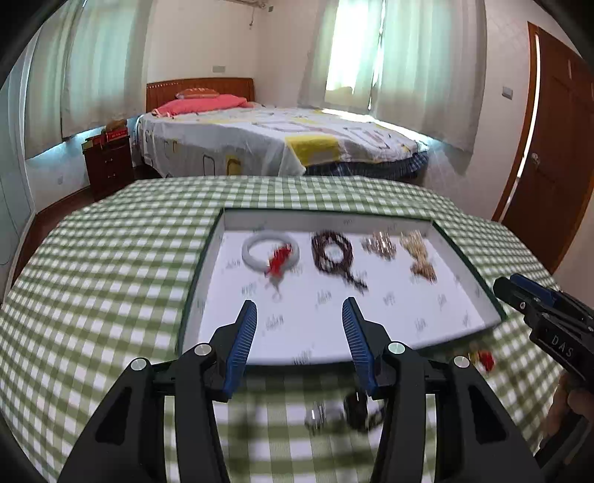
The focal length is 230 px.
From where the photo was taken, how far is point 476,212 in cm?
138.0

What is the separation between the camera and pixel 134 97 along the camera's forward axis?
4.371ft

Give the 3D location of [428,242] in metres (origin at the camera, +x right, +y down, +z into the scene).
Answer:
(0.213, -0.011, 0.336)

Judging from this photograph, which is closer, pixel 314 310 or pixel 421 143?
pixel 314 310

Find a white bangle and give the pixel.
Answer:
(256, 249)

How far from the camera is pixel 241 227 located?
0.305 m

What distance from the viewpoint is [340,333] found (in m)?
0.196

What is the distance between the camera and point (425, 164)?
5.008ft

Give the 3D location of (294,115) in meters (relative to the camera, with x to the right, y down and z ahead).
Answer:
(-0.038, -0.824, 1.240)

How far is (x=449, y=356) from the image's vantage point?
17.5cm

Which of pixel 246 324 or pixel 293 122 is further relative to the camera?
pixel 293 122

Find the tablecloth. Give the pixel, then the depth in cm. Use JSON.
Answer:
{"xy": [111, 260], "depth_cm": 22.9}

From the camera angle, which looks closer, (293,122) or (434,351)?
(434,351)

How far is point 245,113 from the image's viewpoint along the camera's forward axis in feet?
3.987

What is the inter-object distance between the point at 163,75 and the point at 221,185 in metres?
2.326

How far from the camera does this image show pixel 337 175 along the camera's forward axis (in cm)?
71.7

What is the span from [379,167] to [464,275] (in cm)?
83.4

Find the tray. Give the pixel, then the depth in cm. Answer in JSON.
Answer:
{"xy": [333, 326], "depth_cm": 20.2}

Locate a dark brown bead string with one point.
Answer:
(333, 256)

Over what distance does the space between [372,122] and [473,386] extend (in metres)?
1.983

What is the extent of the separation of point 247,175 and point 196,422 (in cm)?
70.2
